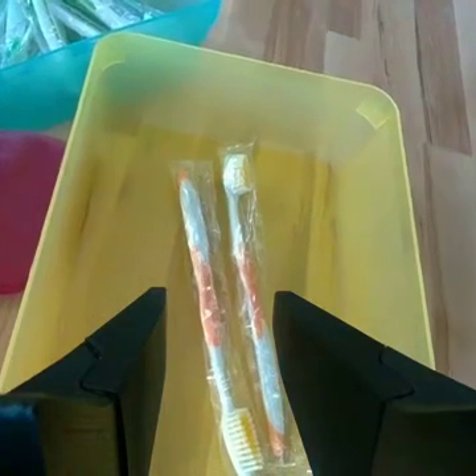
Operator: The teal bin @ x=25, y=97 right of the gripper? Return a boolean.
Robot: false
Operator: From the camera's perspective on the wrist, up or down to point at the teal bin @ x=25, y=97?
Robot: up
Operator: What is the up/down distance the TCP must travel in the tool frame to align with the yellow bin @ x=177, y=99?
Robot: up 0.047 metres
Operator: Tell me if the yellow bin @ x=177, y=99 is further right than the fingers. Return a boolean.
Robot: false
